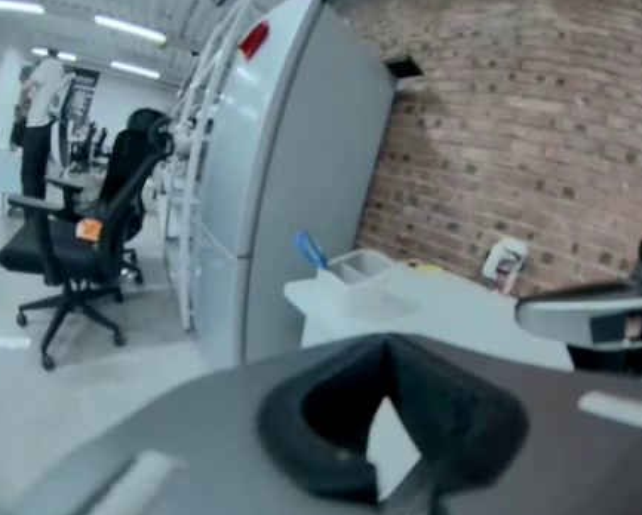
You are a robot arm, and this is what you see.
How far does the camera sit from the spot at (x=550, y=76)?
Looks like 13.8 inches.

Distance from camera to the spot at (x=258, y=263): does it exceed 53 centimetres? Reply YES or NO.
YES

